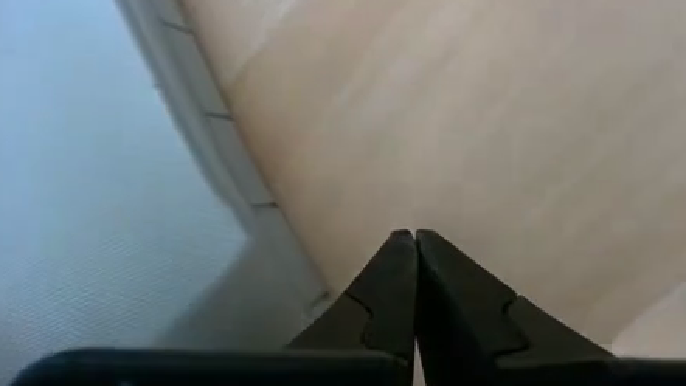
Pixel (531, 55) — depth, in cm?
10.6 centimeters.

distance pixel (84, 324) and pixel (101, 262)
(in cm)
Estimated: 1.7 centimeters.

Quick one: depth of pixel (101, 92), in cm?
I'd say 13.0 centimeters.

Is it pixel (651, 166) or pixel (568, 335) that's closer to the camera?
Going with pixel (568, 335).

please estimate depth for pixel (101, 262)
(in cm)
It's 13.2 centimeters away.

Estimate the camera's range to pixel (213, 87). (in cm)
That's 13.6 centimeters.

